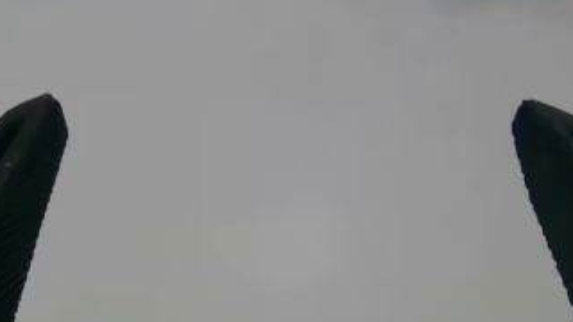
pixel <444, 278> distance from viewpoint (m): 0.27
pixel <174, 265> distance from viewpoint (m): 0.26
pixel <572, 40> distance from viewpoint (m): 0.44
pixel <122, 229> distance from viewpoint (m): 0.26
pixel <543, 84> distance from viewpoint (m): 0.39
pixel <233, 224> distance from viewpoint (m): 0.28
